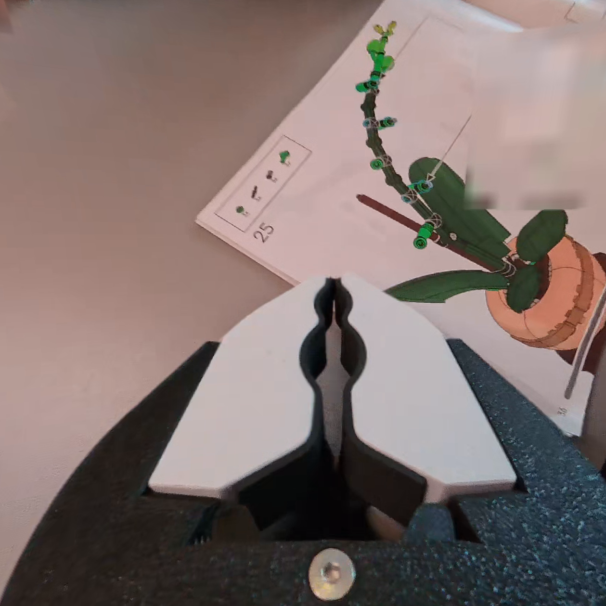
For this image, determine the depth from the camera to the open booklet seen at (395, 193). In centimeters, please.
Roughly 18.1 cm from the viewpoint.
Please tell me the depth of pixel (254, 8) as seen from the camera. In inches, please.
That's 8.9 in.
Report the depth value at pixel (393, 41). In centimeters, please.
Estimated at 21.2 cm.
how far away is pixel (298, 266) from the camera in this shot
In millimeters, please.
I'd say 173 mm.
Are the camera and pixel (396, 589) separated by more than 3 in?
nope
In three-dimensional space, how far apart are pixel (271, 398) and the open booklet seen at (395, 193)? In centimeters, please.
They're about 13.4 cm apart.
